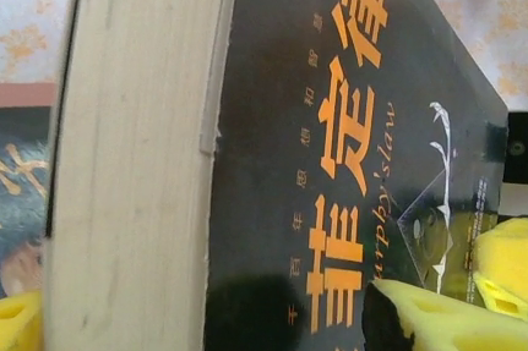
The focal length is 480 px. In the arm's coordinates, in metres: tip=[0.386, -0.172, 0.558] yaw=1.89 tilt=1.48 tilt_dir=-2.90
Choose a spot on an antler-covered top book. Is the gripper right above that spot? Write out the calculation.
Antler-covered top book: at (278, 133)
Going straight down, the gripper lands at: (220, 306)
Gap right in the image ~ -0.012 m, ignoring height (the point only appears right of the landing spot because of the viewpoint)
Gap up in the image ~ 0.011 m
Image right, in the arm's axes = (cos(yaw), sin(yaw)) = (cos(1.89), sin(1.89)) = (-0.314, 0.949)
Image up, in the arm's axes = (-sin(yaw), cos(yaw)) = (-0.949, -0.314)
Move = gap right * image right + gap up * image up = -0.012 * (-0.314, 0.949) + 0.011 * (-0.949, -0.314) = (-0.007, -0.015) m
Goal = tip + move = (0.386, -0.172) + (-0.007, -0.015) = (0.379, -0.187) m
Distance to move = sqrt((-0.007)**2 + (-0.015)**2) = 0.017 m
Lined up (within 0.02 m)? 0.017 < 0.02, so yes
